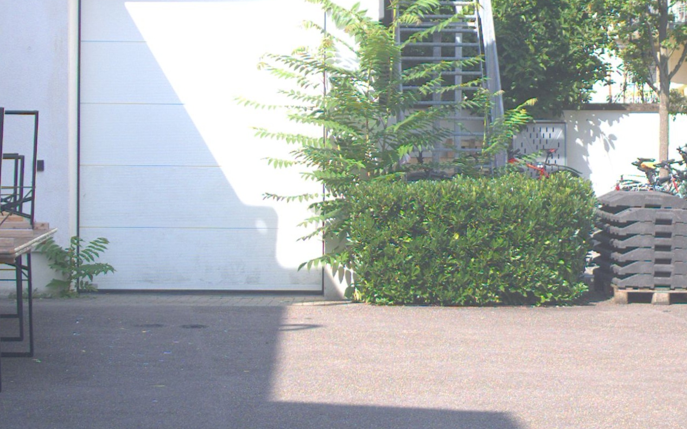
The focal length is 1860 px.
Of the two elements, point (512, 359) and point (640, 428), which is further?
point (512, 359)

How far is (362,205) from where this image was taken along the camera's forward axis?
668 inches

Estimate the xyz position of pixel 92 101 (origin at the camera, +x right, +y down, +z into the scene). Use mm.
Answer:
(-2479, -1105, 18384)

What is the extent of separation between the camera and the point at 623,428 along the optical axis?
9414mm

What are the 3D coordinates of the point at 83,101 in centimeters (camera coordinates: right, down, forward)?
(-248, -107, 1777)

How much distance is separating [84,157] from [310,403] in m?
8.11

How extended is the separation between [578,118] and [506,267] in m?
13.7

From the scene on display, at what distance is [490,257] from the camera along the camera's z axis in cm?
1582

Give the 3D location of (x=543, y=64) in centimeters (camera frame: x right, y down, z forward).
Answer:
(303, -226, 2807)

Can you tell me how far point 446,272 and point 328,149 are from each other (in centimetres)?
238

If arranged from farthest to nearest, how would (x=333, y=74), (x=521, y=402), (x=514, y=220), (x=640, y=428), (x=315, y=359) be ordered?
(x=333, y=74), (x=514, y=220), (x=315, y=359), (x=521, y=402), (x=640, y=428)

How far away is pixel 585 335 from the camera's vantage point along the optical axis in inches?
547

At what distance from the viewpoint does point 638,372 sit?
11.9 metres

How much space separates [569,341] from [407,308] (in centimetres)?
242

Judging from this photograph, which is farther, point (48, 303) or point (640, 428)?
point (48, 303)

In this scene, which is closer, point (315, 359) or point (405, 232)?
point (315, 359)

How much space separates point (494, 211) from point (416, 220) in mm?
664

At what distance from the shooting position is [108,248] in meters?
18.4

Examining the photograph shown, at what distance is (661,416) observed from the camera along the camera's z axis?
9.96 m

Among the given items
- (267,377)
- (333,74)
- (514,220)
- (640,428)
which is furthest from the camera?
(333,74)

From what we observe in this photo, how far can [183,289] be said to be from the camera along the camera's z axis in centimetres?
1853

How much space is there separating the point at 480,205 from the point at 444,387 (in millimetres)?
4944

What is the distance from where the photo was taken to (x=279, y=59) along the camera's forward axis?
1834cm
